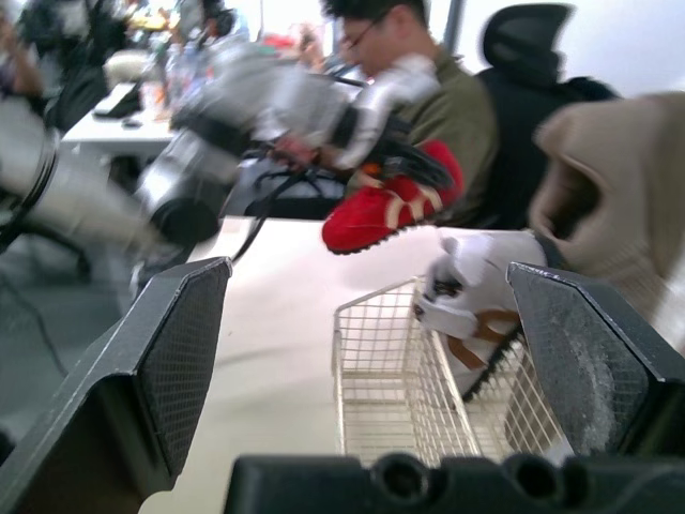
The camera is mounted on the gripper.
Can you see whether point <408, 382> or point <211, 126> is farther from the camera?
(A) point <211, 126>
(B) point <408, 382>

B

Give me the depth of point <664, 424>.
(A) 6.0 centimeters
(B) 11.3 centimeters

A

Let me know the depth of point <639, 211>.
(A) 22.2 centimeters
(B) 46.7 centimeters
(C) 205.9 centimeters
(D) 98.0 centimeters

A

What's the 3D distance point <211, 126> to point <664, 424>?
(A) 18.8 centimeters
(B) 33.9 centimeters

B

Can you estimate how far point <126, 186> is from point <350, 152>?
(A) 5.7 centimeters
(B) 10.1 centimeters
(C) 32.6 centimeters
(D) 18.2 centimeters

D

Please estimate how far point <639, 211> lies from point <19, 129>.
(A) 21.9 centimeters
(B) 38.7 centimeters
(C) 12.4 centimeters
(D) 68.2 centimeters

B

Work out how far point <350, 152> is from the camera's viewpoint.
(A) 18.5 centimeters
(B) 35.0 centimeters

B

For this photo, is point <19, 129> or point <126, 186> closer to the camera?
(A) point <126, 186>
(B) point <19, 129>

B

